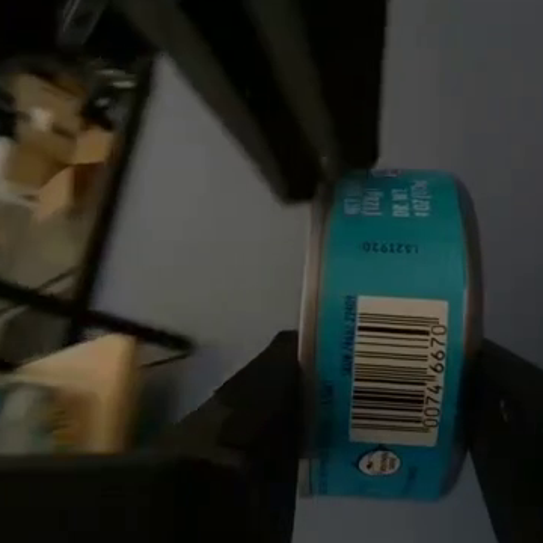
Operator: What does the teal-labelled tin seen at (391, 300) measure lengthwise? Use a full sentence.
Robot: The real-world length of the teal-labelled tin seen at (391, 300) comes to approximately 2.6 in.
